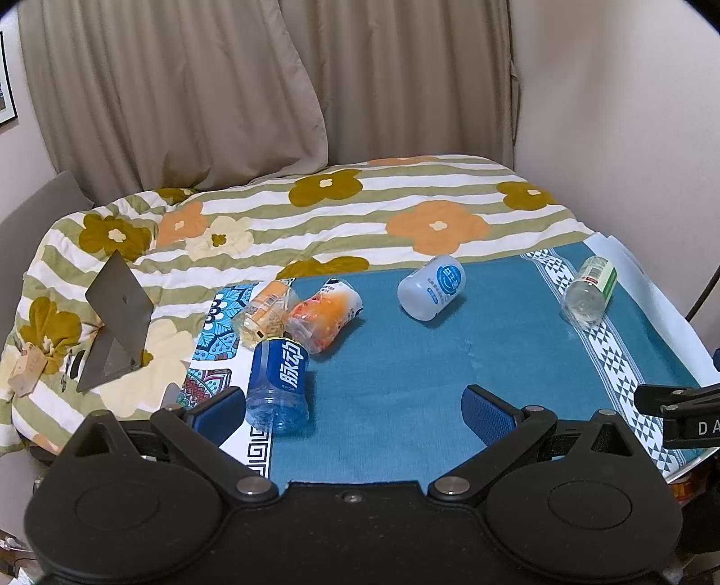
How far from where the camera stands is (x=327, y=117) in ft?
4.209

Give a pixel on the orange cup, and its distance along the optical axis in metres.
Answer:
(324, 315), 0.382 metres

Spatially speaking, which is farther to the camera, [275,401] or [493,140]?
[493,140]

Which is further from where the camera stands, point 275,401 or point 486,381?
point 486,381

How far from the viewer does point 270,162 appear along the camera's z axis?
134.0cm

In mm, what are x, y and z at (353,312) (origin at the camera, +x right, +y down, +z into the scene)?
(1, 0, 410)

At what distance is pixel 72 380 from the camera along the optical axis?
0.631 meters

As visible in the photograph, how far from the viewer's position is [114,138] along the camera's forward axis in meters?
1.095

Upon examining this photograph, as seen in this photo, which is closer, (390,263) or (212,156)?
(390,263)

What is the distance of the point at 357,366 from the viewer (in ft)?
1.270

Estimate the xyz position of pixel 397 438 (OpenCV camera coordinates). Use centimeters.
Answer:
(4.4, 12.5, 31.8)

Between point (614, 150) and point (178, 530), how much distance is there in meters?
1.219

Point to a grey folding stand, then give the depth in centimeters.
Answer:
(117, 315), 62.6 centimeters

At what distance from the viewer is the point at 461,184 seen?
1080 millimetres

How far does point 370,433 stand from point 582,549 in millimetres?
301

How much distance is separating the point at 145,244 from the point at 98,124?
2.333 ft

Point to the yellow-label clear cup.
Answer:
[266,311]

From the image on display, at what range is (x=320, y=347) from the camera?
1.269 ft

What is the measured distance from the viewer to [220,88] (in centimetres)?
107.0

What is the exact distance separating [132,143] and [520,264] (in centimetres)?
160.8

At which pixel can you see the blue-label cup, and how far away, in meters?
[278,383], 0.309 meters
